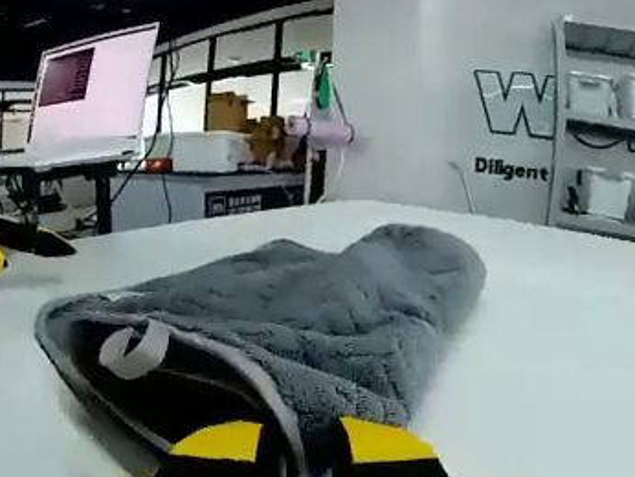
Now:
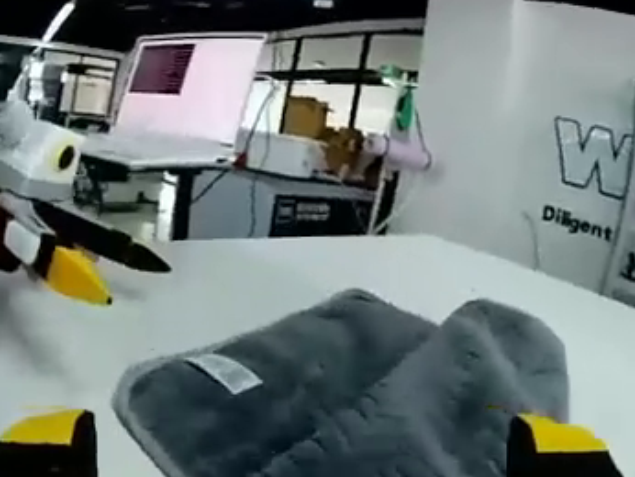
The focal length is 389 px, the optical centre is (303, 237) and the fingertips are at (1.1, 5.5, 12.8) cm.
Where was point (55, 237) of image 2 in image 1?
out of view
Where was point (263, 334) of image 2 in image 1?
[175, 277]
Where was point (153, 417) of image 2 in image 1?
[65, 336]
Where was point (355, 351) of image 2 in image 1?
[263, 284]
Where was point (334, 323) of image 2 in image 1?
[246, 263]
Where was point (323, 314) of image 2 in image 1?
[238, 259]
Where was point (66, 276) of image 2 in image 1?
out of view
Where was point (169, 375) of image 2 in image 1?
[82, 305]
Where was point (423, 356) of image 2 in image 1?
[320, 269]
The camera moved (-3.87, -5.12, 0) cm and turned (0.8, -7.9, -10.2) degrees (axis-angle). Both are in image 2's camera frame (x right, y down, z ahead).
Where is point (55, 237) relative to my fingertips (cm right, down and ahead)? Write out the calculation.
In image 1: out of view, so can't triangulate
Depth ≈ 23.1 cm
Right of the camera ≈ -17.2 cm
Down from the camera ≈ 0.0 cm
From the fingertips = (right, down, depth) - fingertips = (-17.2, 0.0, 23.1) - (1.1, 5.5, 12.8) = (-18.3, -5.5, 10.3) cm
Between the fingers? no
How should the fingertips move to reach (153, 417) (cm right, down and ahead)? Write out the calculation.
In image 1: (65, 336)
Lens distortion: too large to triangulate
Depth ≈ 19.7 cm
Right of the camera ≈ -8.7 cm
Down from the camera ≈ 10.5 cm
From the fingertips = (right, down, depth) - fingertips = (-8.7, 10.5, 19.7) - (1.1, 5.5, 12.8) = (-9.8, 5.0, 6.9) cm
Between the fingers? no
